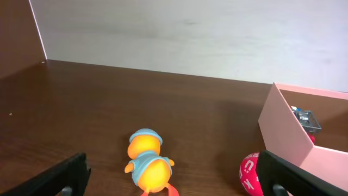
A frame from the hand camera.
How much farther forward along the tool axis is the orange-and-blue toy duck at pixel column 147, row 164 than the fingertips?
[1] 1 in [2] 2 in [3] 9 in [4] 4 in
=> [4]
Self-check: in my camera frame, up or down to aim at the orange-and-blue toy duck at pixel column 147, row 164?
[1] down [2] up
=> [1]
If the gripper were to line up with the orange-and-blue toy duck at pixel column 147, row 164, would it shift left or right?
[1] right [2] left
=> [2]
